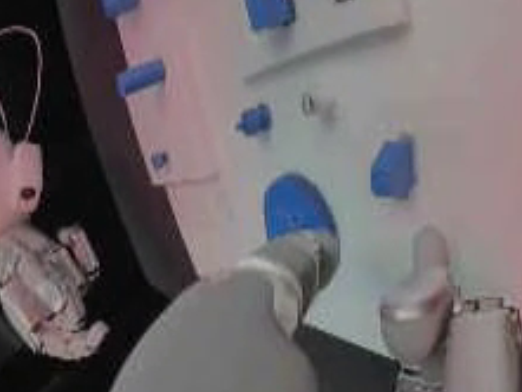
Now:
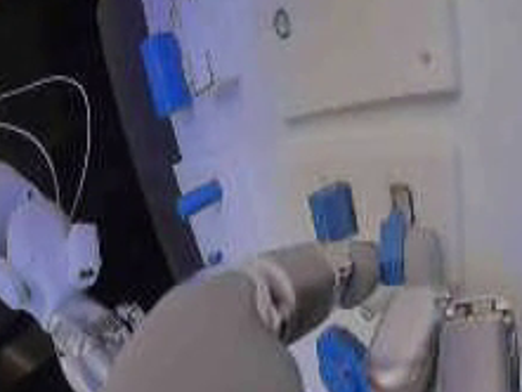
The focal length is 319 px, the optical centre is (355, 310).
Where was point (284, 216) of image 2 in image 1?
[223, 58]
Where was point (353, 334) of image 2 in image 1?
[299, 175]
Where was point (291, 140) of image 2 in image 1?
out of view
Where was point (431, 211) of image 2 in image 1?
out of view
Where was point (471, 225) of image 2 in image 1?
out of view
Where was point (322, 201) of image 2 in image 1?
out of view
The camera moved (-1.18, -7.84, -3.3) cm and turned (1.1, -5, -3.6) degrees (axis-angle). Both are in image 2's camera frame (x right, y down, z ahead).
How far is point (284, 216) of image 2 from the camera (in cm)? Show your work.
Same point in image 1: (223, 58)
Lens distortion: too large to triangulate
Depth ≈ 21.4 cm
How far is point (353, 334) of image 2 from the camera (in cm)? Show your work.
Same point in image 1: (299, 175)
Lens distortion: too large to triangulate
Depth ≈ 22.6 cm
